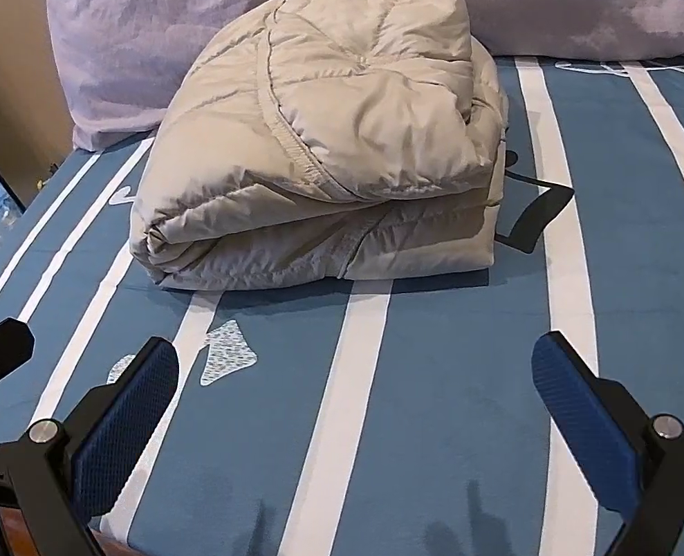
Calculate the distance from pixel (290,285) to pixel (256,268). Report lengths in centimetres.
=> 2.9
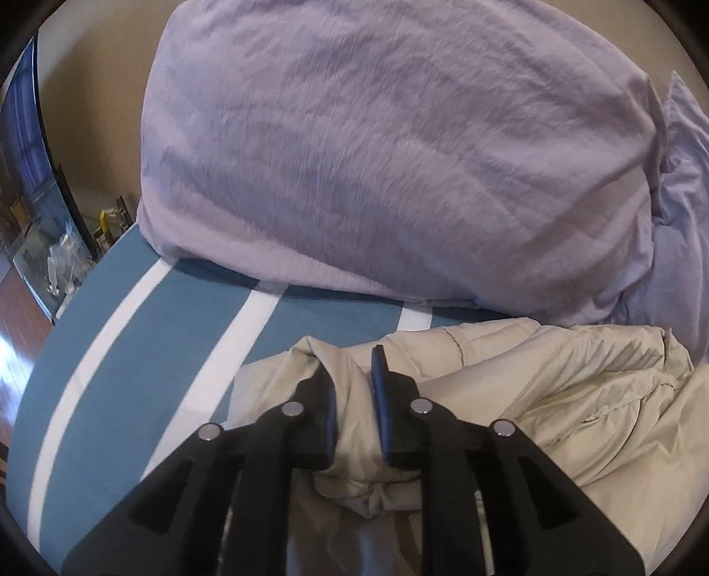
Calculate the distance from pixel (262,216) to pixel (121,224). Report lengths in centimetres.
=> 64.6
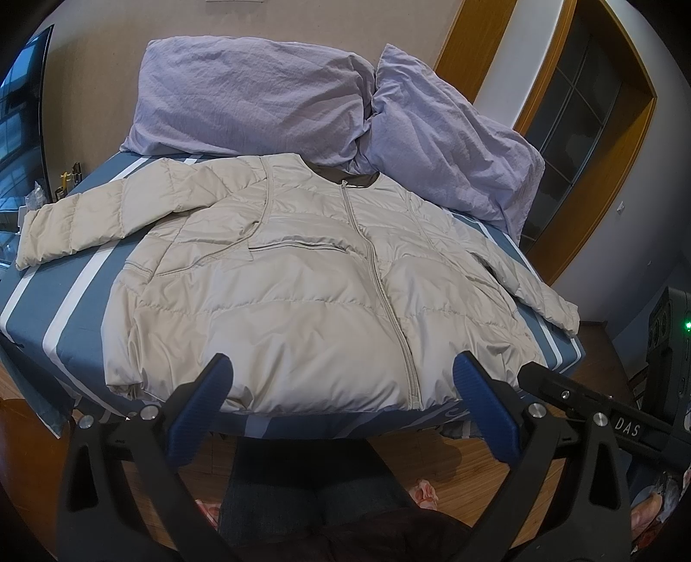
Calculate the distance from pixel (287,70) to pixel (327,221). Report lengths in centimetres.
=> 39.7
